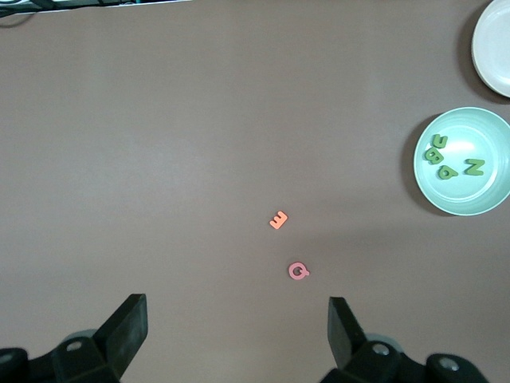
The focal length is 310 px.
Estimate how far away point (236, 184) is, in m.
0.586
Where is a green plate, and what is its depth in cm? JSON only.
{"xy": [463, 175], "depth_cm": 58.4}
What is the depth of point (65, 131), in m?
0.579
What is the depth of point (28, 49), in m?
0.571
